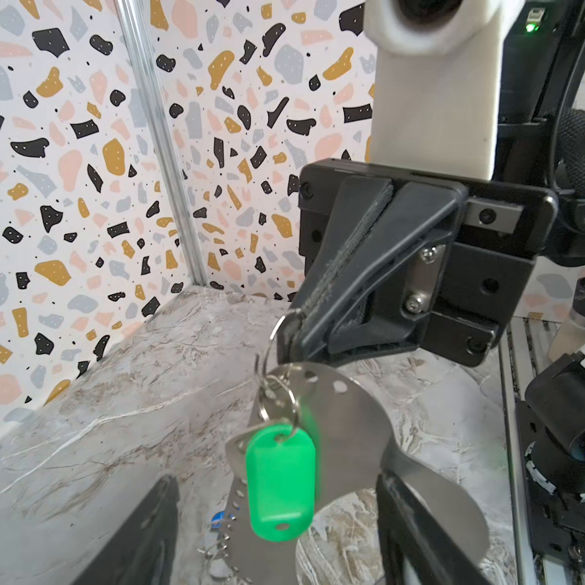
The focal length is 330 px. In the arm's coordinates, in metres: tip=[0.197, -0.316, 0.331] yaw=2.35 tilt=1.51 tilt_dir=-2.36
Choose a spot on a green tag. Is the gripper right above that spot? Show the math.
Green tag: at (279, 459)
Going straight down, the gripper lands at: (271, 497)
Gap right in the image ~ 0.003 m
Gap up in the image ~ 0.006 m
Image right, in the arm's axes = (cos(yaw), sin(yaw)) = (cos(2.35), sin(2.35)) = (-0.703, 0.711)
Image up, in the arm's axes = (-sin(yaw), cos(yaw)) = (-0.711, -0.703)
Move = gap right * image right + gap up * image up = 0.003 * (-0.703, 0.711) + 0.006 * (-0.711, -0.703) = (-0.006, -0.002) m
New position = tip + move = (0.197, -0.316) + (-0.006, -0.002) = (0.191, -0.318) m
Length of the move = sqrt((-0.006)**2 + (-0.002)**2) = 0.006 m
Lined up (within 0.02 m)? 0.006 < 0.02, so yes
